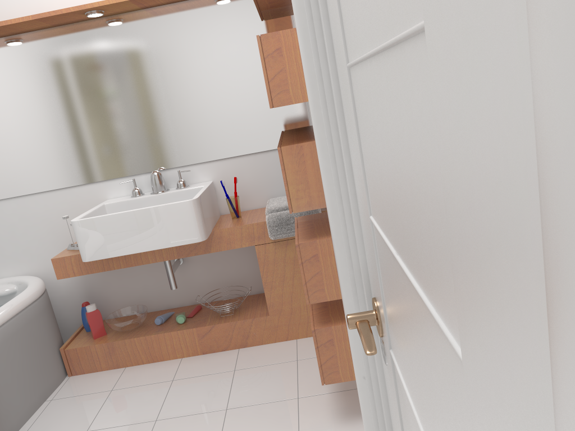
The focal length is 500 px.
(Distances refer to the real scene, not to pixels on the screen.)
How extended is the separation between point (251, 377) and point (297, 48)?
64.0 inches

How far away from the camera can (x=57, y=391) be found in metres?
2.73

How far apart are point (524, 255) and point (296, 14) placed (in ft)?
2.47

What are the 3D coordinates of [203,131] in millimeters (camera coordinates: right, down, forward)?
(-488, -488, 2894)

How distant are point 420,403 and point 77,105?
2808mm

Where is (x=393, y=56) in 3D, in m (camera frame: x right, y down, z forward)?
(0.08, -0.12, 0.38)

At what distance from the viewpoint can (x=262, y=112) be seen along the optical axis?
287 cm

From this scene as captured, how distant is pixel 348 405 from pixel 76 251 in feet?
5.53

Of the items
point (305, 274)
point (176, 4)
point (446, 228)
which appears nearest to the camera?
point (446, 228)

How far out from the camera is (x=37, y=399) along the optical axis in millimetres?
2599

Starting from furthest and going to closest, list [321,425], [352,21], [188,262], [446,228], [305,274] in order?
[188,262]
[321,425]
[305,274]
[352,21]
[446,228]

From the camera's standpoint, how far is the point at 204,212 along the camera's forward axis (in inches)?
101

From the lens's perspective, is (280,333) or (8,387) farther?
(280,333)

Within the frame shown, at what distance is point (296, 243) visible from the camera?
185 centimetres

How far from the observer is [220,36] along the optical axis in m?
2.77

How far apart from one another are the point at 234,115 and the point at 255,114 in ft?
0.39

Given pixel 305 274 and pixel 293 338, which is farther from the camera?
pixel 293 338

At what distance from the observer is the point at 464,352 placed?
0.31 m

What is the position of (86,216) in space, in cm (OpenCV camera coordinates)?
(-105, 0, 261)

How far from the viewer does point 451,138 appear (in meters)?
0.26

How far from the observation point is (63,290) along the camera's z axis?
3140 millimetres

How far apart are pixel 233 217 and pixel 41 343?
124 cm

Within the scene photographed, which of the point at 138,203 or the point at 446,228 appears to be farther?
the point at 138,203
